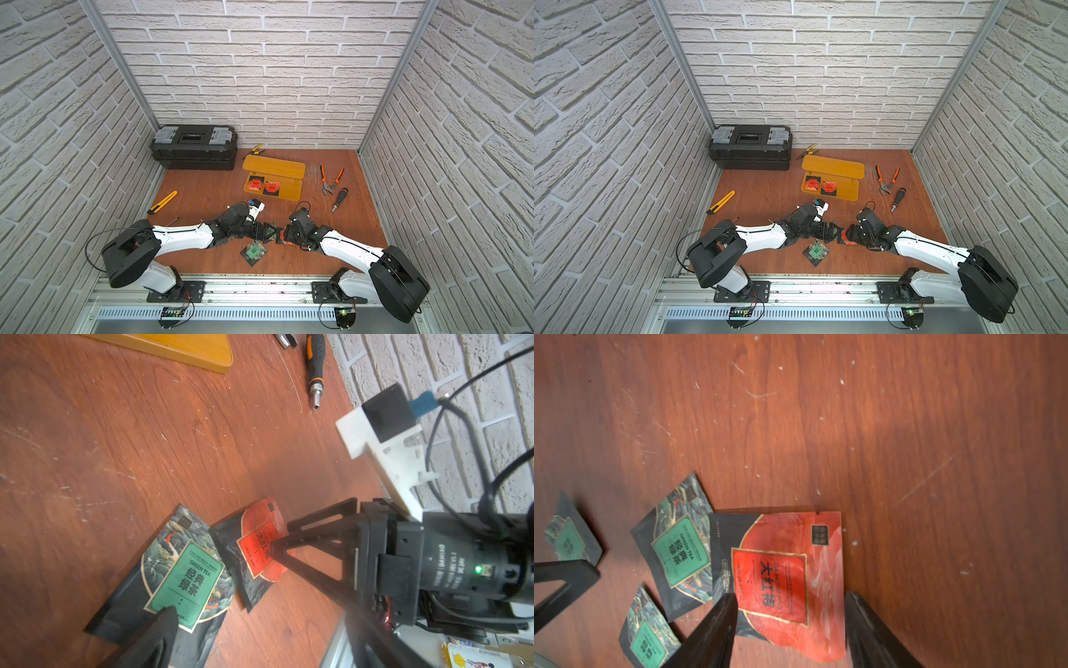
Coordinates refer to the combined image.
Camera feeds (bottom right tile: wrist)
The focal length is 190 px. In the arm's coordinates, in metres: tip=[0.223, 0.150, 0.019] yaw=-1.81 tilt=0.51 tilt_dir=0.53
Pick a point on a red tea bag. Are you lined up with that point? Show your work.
Red tea bag: pixel (794, 542)
Going straight down, the gripper lands at: (799, 593)
Gap right in the picture ~ -0.003 m
Gap up in the picture ~ 0.027 m
Picture right, in the arm's axes = (cos(yaw), sin(yaw)) = (cos(-1.81), sin(-1.81)) = (-0.237, -0.972)
Picture up, in the arm's axes = (-sin(yaw), cos(yaw)) = (0.972, -0.237)
Move = gap right * picture right + gap up * picture up = -0.003 * (-0.237, -0.972) + 0.027 * (0.972, -0.237) = (0.027, -0.003) m
New position = tip + move = (0.223, 0.150) + (0.027, -0.003) = (0.250, 0.147) m
Length of the move = sqrt(0.027**2 + (-0.003)**2) = 0.027 m
Lined up (within 0.02 m)? 0.027 >= 0.02, so no
